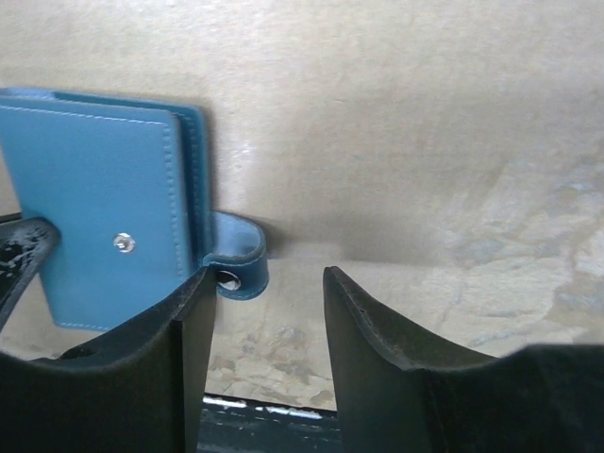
Question: Is the stitched slate-blue bifold card holder seen at (106,153) inside 0.04 meters of the manipulator's finger tips?
A: No
B: Yes
Answer: A

